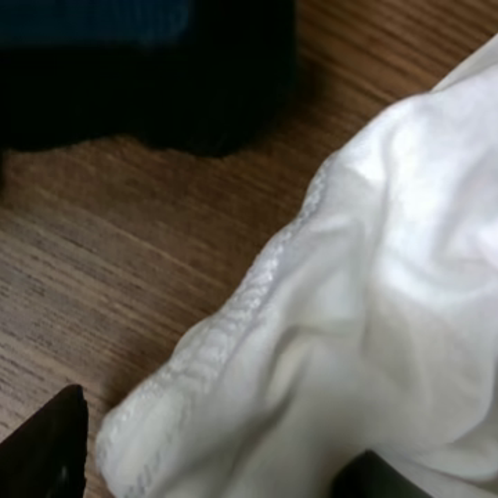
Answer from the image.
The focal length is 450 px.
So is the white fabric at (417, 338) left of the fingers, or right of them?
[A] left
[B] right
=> B
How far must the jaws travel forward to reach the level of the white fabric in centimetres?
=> 0.7 centimeters.
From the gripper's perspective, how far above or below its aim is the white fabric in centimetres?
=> Up: 1.3 centimeters.
